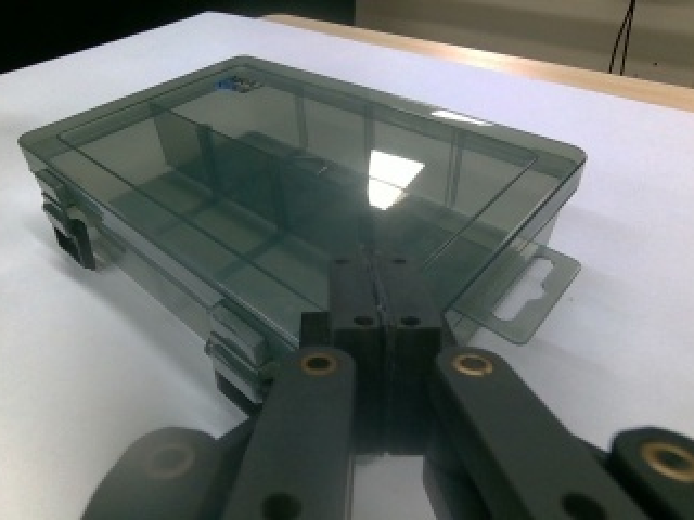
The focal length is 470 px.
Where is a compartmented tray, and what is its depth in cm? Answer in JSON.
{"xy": [259, 167], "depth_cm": 20.5}
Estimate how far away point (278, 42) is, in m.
0.45
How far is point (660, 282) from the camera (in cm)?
18.3
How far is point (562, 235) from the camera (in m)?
0.21
